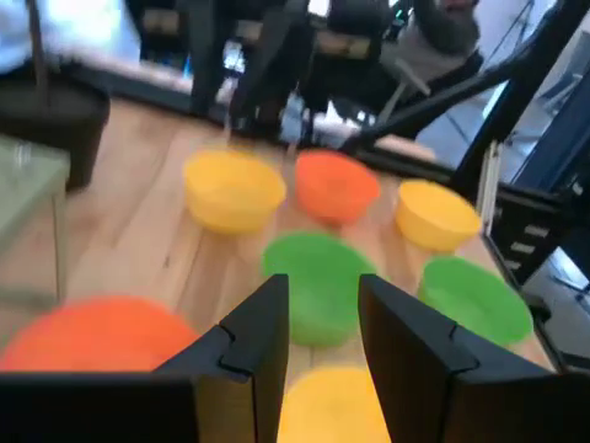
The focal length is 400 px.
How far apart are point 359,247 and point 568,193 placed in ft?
1.697

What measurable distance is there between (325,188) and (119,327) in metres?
0.362

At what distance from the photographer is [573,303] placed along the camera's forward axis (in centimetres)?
227.6

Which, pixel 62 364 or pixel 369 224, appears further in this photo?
pixel 369 224

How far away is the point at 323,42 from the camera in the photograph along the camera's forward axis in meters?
0.278

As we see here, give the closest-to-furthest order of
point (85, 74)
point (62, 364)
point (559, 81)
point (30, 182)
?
point (30, 182), point (62, 364), point (85, 74), point (559, 81)

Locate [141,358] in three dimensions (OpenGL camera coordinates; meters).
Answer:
(-0.108, -0.097, -0.278)

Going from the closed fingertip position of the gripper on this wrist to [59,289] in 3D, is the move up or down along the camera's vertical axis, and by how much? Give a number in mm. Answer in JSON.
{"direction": "down", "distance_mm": 32}

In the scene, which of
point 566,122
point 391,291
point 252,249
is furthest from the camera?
point 566,122

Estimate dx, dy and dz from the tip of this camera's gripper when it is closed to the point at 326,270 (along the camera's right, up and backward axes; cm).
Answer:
(2.4, -3.2, -31.6)

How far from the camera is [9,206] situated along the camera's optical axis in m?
0.202

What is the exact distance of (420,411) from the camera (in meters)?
0.069

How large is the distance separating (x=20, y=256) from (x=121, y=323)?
14.0cm

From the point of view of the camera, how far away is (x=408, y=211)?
1.742 ft

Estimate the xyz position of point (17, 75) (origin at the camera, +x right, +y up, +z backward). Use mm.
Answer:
(-284, 149, -402)

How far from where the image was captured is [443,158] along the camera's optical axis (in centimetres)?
78.9

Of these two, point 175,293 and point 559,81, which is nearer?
point 175,293

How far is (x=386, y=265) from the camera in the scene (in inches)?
19.16

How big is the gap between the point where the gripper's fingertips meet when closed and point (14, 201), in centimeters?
18.7

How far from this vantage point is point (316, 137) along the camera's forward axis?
2.247 feet

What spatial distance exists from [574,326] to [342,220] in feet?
7.166

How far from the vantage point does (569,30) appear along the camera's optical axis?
0.556 metres

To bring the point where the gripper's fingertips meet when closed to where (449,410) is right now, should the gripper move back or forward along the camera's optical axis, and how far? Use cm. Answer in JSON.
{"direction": "back", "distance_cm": 5.0}

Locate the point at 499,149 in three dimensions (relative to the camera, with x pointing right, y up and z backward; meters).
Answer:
(0.338, 0.119, -0.659)

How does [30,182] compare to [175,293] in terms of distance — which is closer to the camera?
[30,182]

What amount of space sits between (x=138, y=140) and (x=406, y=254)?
39.7cm

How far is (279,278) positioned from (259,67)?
0.633 ft
